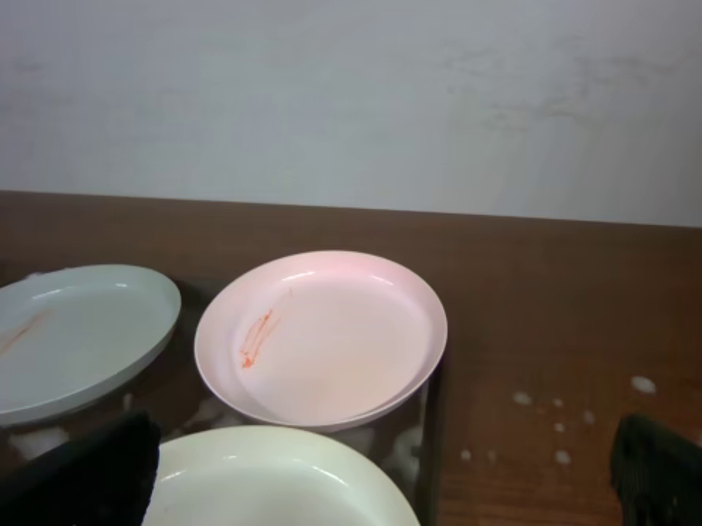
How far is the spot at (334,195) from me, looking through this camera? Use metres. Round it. I'd say 0.63 metres.
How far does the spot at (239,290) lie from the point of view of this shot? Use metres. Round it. Its depth is about 0.40 metres.
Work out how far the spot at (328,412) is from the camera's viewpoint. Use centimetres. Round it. Depth: 32 centimetres.
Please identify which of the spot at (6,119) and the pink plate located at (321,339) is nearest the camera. Should be the pink plate located at (321,339).
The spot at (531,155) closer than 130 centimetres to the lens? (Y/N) Y
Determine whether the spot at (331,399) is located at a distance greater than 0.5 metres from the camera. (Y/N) N
